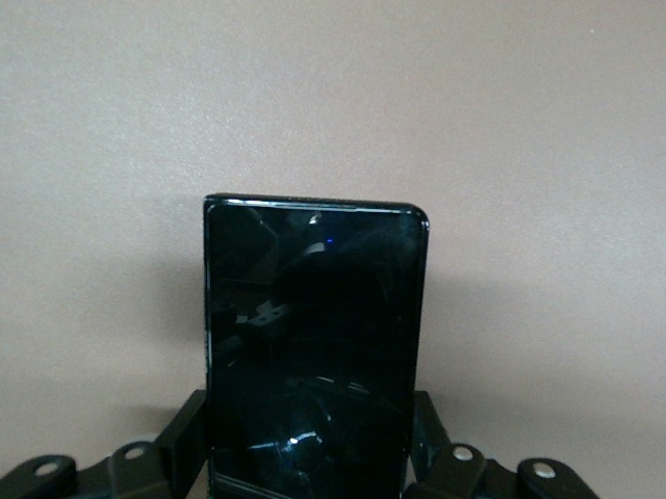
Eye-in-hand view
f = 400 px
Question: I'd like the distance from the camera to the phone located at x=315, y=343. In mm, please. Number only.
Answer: 133

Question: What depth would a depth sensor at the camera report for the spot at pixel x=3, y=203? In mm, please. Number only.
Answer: 143

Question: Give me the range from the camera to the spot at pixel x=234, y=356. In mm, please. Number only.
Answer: 136

